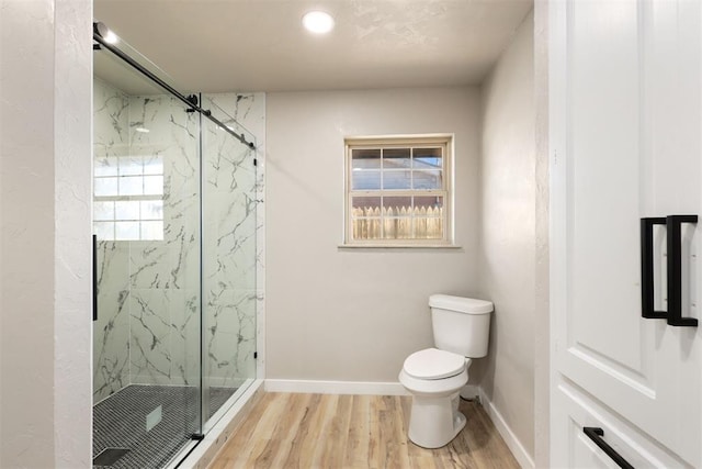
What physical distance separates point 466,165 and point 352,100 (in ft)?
3.44

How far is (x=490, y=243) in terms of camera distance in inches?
98.9

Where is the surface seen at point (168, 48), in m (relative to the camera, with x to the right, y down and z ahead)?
(-1.16, -1.18, 2.26)

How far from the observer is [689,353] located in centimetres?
58

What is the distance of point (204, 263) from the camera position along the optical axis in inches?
91.2

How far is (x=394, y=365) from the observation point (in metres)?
2.84

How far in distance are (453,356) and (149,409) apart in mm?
1894

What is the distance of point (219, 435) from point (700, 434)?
2.22 meters

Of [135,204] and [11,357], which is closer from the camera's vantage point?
[11,357]

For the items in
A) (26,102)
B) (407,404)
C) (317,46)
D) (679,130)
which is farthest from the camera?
(407,404)

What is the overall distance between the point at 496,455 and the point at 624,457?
1.58 m

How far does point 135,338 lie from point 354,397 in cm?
163

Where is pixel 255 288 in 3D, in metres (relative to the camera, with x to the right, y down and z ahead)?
(-0.79, 0.44, 2.93)

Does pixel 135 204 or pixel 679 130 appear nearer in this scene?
pixel 679 130

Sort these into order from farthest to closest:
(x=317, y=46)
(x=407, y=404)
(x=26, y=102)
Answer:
(x=407, y=404) > (x=317, y=46) > (x=26, y=102)

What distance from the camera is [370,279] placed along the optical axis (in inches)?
113

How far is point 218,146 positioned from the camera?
2480 millimetres

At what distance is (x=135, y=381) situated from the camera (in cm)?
233

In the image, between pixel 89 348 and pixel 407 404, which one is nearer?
pixel 89 348

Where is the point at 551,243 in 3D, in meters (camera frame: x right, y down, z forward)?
(0.57, 0.03, 1.02)

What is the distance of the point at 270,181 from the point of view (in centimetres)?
294

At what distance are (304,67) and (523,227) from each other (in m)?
1.79

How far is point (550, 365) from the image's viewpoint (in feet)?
3.45
